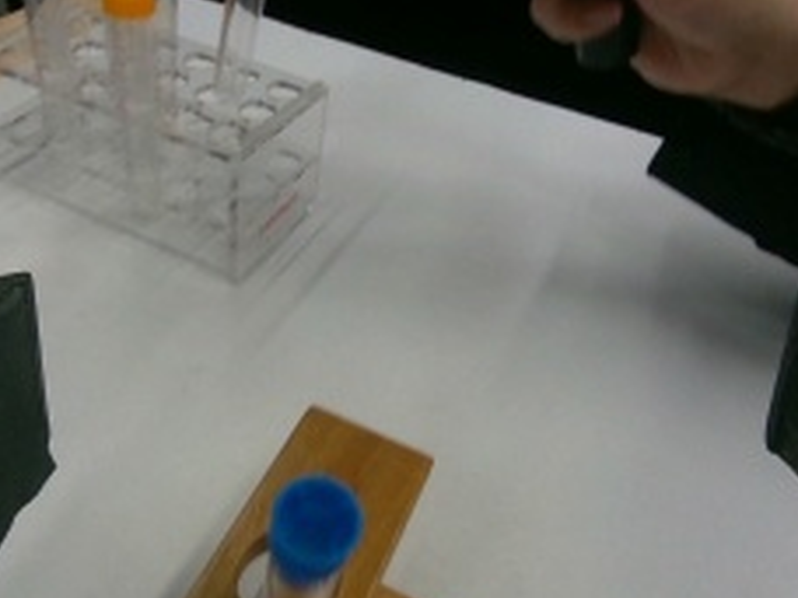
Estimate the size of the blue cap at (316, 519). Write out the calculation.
Physical span ≈ 1.8 cm
Edge pixels: (316, 477), (316, 582)
Span in pixels = 582 - 477 = 105 px
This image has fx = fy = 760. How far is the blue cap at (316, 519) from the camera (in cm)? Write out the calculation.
Distance from the camera = focal length · physical span / span in pixels = 760 · 1.8 / 105 = 13.0 cm
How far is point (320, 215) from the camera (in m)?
0.406
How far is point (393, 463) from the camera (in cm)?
18.9
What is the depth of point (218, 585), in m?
0.159
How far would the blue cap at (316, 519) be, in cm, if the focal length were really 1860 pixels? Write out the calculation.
Distance from the camera = focal length · physical span / span in pixels = 1860 · 1.8 / 105 = 31.9 cm
